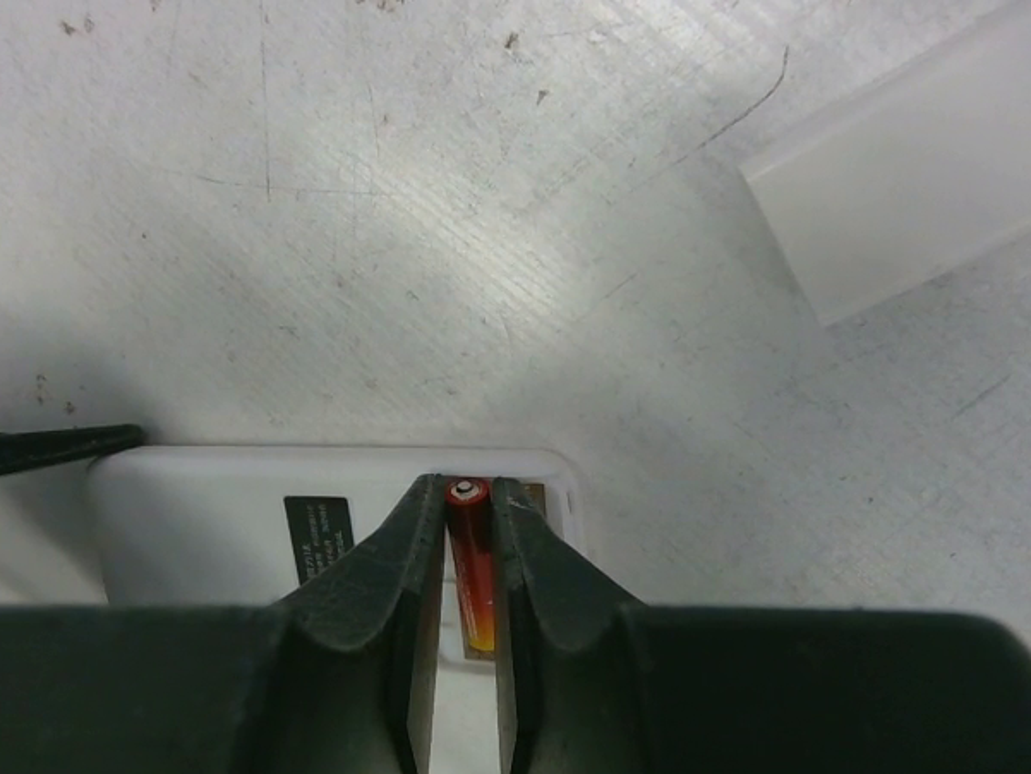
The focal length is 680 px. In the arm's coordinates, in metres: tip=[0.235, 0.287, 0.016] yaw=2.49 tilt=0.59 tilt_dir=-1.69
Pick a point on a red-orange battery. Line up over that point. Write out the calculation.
Red-orange battery: at (469, 493)
Spot straight below the gripper: (465, 494)
Gap right in the picture ≈ 0.004 m
Gap up in the picture ≈ 0.005 m
Picture right, in the arm's axes = (cos(yaw), sin(yaw)) = (cos(2.49), sin(2.49)) = (-0.795, 0.606)
Picture up, in the arm's axes = (-sin(yaw), cos(yaw)) = (-0.606, -0.795)
Move = gap right × picture right + gap up × picture up = 0.004 × (-0.795, 0.606) + 0.005 × (-0.606, -0.795) = (-0.006, -0.002) m
Target = tip + move = (0.235, 0.287) + (-0.006, -0.002) = (0.229, 0.285) m
Length of the move = √((-0.006)² + (-0.002)²) = 0.006 m
Lined up to begin with (within 0.02 m)? 0.006 < 0.02, so yes
